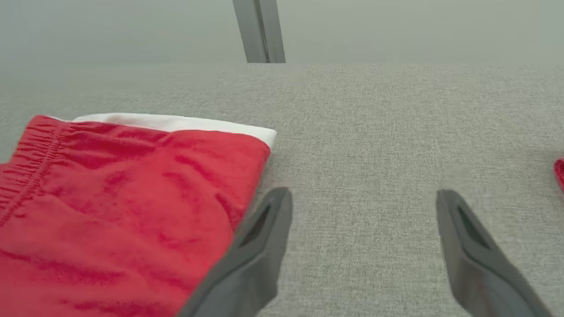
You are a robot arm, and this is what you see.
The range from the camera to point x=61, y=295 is 166 mm.
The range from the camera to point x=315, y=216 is 210 mm.
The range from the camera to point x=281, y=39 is 705 mm.
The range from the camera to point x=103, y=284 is 169 mm.
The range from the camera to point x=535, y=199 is 195 mm.
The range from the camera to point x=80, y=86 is 410 mm.
